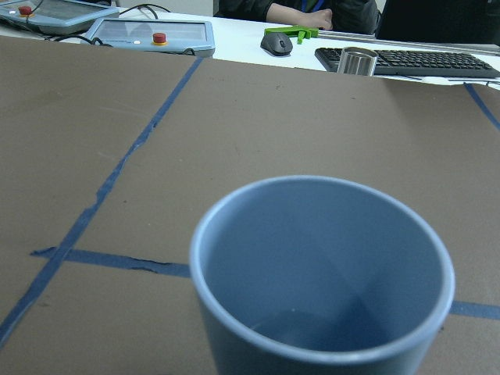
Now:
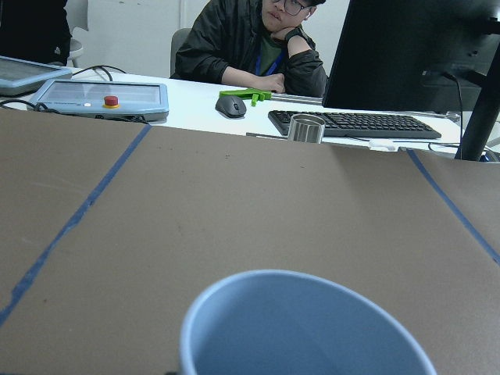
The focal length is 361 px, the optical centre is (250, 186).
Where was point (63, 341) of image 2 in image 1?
[144, 232]
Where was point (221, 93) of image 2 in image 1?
[266, 30]
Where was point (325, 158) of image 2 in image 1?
[377, 90]
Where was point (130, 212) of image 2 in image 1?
[190, 134]
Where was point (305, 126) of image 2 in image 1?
[356, 59]
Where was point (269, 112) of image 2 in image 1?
[316, 50]
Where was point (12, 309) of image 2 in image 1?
[98, 207]
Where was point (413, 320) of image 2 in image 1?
[461, 235]
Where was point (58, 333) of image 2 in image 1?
[139, 226]
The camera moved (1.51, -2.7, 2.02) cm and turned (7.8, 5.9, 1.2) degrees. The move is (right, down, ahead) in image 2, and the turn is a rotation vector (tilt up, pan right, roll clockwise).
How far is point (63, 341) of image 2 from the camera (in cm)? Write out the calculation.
Match in image 1: (144, 232)
Lens distortion: small
Without the rotation = (144, 232) rotated by (-7.8, -5.9, -1.2) degrees = (100, 289)
Shift in y = 289 − 341 = -52 px
Pixels from centre = 289 − 186 = 103 px
Depth = (focal length × move down − pixels from centre × move ahead) / shift = (361 × (-2.7) − 103 × 2.02) / (-52) = (-974.7 − 208.06) / (-52) = -1182.76 / (-52) = 22.7 cm
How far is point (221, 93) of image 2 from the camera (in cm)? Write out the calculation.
Match in image 1: (266, 30)
Lens distortion: small
Without the rotation = (266, 30) rotated by (-7.8, -5.9, -1.2) degrees = (226, 85)
Shift in y = 85 − 93 = -8 px, too small to triangulate
Depth by eye ≈ 104.2 cm
